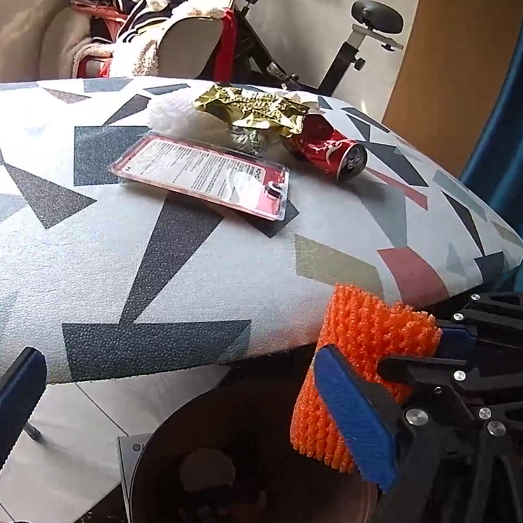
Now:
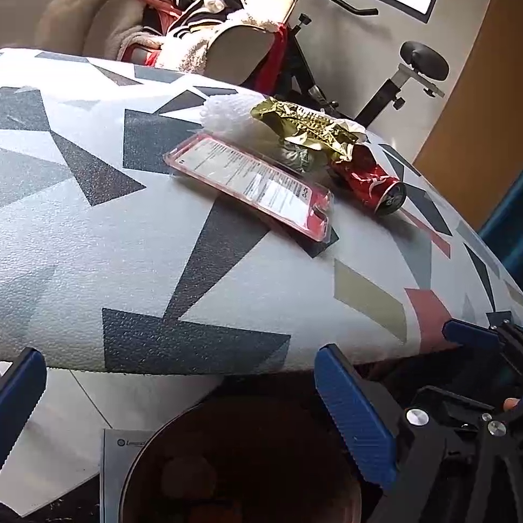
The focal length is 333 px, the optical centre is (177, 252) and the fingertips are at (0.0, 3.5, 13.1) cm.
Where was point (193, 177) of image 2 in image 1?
[140, 182]
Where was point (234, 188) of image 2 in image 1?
[181, 184]
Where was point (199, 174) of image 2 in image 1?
[145, 178]
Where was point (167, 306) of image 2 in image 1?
[122, 312]
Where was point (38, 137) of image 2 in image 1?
out of view
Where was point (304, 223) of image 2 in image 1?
[257, 205]
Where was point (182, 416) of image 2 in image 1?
[177, 411]
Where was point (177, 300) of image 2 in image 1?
[131, 304]
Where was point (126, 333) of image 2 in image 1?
[86, 343]
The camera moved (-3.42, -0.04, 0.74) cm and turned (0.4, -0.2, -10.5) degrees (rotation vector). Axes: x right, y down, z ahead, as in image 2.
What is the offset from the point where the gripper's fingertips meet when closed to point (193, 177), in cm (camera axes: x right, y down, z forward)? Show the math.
Same point in image 1: (140, 182)
Lens distortion: small
Without the rotation = (140, 182) rotated by (-0.4, 0.2, 10.5) degrees = (154, 179)
Disparity in x = 154 - 193 = -39 px
Pixels from centre = 154 - 177 = -23 px
Depth = (focal length · move right - pixels from centre · move ahead) / disparity = (333 · (-3.42) - (-23) · 0.74) / (-39) = (-1138.86 - (-17.02)) / (-39) = -1121.84 / (-39) = 28.8 cm
Right of the camera = (x - centre x) · depth / focal length = (193 - 177) · 28.8 / 333 = 1.4 cm
Down from the camera = (y - centre y) · depth / focal length = (177 - 252) · 28.8 / 333 = -6.5 cm
From the fingertips = (right, down, depth) - fingertips = (1.4, -6.5, 28.8) - (0.0, 3.5, 13.1) = (1.4, -10.0, 15.7) cm
Would closing now pinch that exact spot? no
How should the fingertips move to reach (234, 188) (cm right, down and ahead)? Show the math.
Same point in image 1: (181, 184)
Lens distortion: small
Without the rotation = (181, 184) rotated by (-0.4, 0.2, 10.5) degrees = (194, 188)
Disparity in x = 194 - 234 = -40 px
Pixels from centre = 194 - 177 = 17 px
Depth = (focal length · move right - pixels from centre · move ahead) / disparity = (333 · (-3.42) - 17 · 0.74) / (-40) = (-1138.86 - 12.58) / (-40) = -1151.44 / (-40) = 28.8 cm
Right of the camera ≈ 5.0 cm
Down from the camera ≈ -5.7 cm
From the fingertips = (right, down, depth) - fingertips = (5.0, -5.7, 28.8) - (0.0, 3.5, 13.1) = (5.0, -9.2, 15.7) cm
Would closing now pinch that exact spot? no
